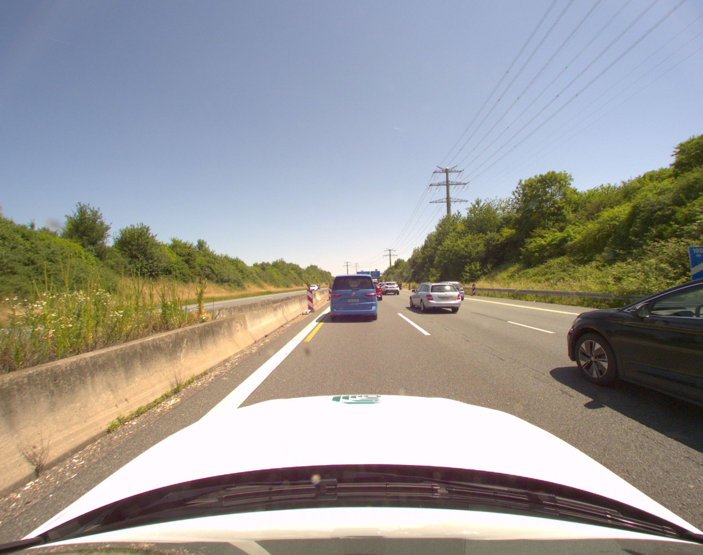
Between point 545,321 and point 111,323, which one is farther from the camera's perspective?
point 545,321

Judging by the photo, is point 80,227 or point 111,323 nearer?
point 111,323

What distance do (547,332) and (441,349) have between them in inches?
162

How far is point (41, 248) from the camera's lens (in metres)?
26.6

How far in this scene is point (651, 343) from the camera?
343 cm

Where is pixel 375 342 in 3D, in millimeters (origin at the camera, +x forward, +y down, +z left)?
(7618, 1622, -607)

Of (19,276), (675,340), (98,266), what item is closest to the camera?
(675,340)

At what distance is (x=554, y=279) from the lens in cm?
2435

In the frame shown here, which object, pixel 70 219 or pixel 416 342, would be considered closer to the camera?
pixel 416 342

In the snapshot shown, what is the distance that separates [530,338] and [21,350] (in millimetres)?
9172

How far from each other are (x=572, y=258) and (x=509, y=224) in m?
19.5

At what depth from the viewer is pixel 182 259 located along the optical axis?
49723 millimetres

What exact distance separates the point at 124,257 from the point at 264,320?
39338 mm

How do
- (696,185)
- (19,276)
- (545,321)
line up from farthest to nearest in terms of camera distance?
(19,276), (696,185), (545,321)

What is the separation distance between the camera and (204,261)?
195 ft

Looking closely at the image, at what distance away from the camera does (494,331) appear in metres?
8.90

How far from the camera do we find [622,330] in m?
3.80

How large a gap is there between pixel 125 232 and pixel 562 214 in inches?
2106

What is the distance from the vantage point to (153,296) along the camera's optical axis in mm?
5602

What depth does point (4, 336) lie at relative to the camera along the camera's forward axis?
3023mm

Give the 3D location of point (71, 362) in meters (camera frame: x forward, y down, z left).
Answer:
(2.96, 0.82, 2.73)

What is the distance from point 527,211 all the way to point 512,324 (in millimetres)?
31393

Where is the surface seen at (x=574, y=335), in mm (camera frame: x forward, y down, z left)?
(4635, 875, -3443)
